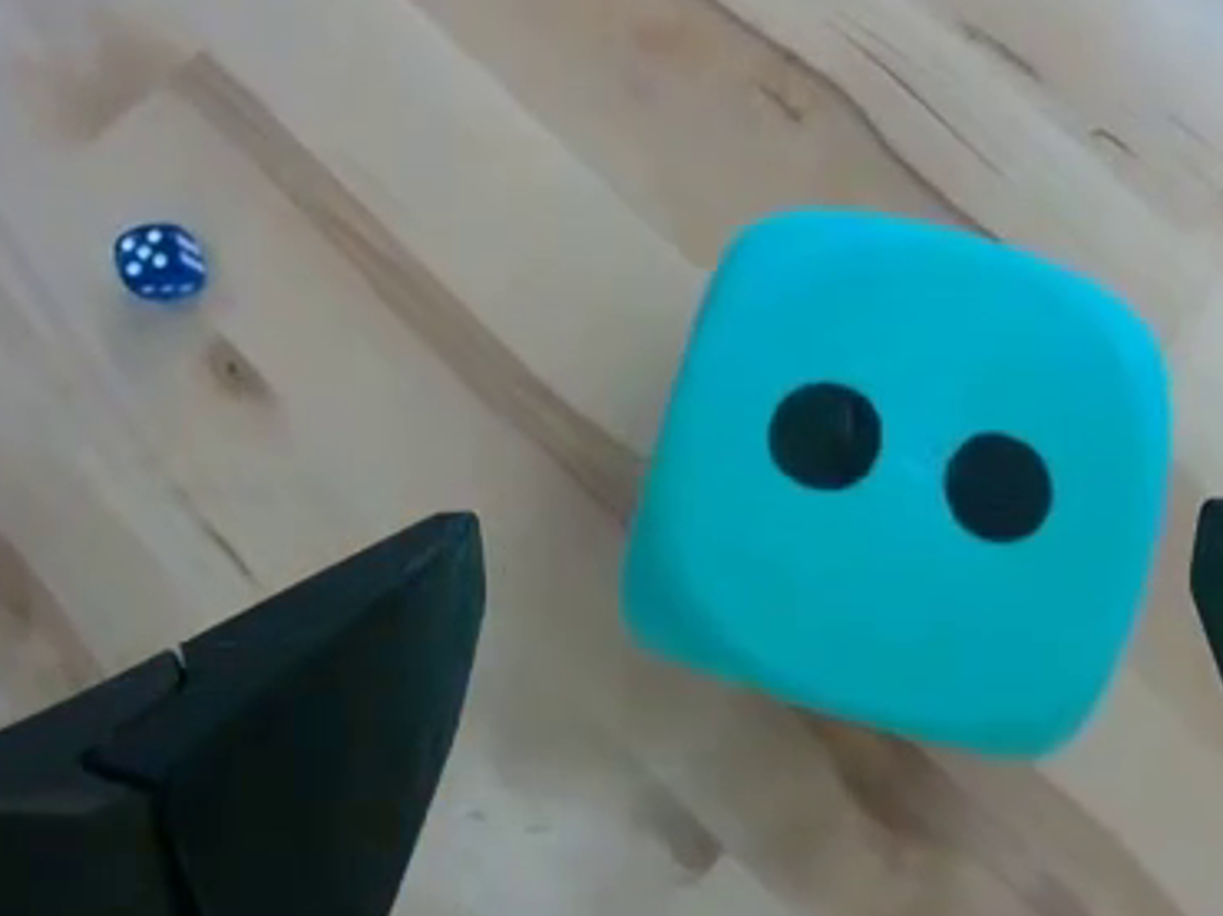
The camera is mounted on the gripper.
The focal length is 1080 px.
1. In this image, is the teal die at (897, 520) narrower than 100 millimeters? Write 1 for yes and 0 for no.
1
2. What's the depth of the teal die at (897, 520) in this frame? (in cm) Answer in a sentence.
The teal die at (897, 520) appears at a camera distance of 16.7 centimeters.
